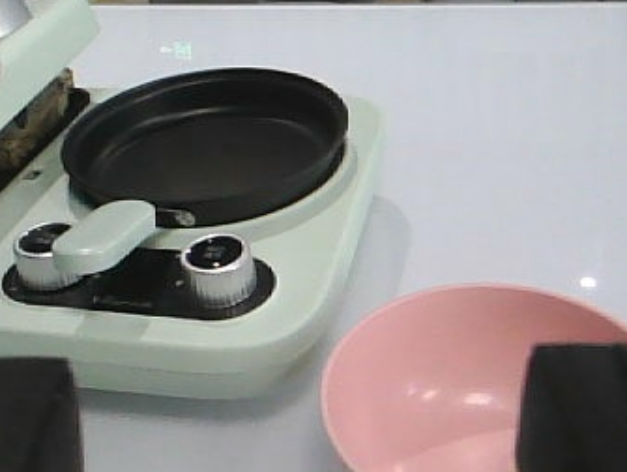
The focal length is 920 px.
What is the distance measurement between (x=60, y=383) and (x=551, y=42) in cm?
73.9

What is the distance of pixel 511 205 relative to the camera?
0.572 metres

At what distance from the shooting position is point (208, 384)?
1.329 feet

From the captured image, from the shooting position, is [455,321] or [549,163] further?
[549,163]

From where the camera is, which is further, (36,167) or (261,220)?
(36,167)

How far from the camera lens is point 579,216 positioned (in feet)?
1.827

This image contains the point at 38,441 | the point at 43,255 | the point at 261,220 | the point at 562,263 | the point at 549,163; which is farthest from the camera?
the point at 549,163

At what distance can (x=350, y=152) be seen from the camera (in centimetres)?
51.6

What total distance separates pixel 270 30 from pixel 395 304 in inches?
20.32

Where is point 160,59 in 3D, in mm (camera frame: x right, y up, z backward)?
(-139, 160, -822)

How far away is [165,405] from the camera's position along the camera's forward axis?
0.446 metres

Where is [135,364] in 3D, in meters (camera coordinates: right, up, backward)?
(-0.077, -0.055, -0.403)

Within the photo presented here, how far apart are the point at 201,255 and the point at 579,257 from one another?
0.227 metres

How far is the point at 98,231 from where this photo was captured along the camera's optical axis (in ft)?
1.311

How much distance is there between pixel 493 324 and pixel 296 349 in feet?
0.285

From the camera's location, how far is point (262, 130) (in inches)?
22.13

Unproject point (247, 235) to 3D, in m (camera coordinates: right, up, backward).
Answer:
(-0.032, 0.000, -0.455)

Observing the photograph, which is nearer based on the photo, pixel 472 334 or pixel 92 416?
pixel 472 334

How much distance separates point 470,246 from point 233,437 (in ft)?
0.624

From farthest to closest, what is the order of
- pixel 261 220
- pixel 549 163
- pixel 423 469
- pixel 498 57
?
1. pixel 498 57
2. pixel 549 163
3. pixel 261 220
4. pixel 423 469

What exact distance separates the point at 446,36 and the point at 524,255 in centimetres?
34.0

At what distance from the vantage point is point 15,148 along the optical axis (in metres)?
0.539

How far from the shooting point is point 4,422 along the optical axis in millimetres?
93
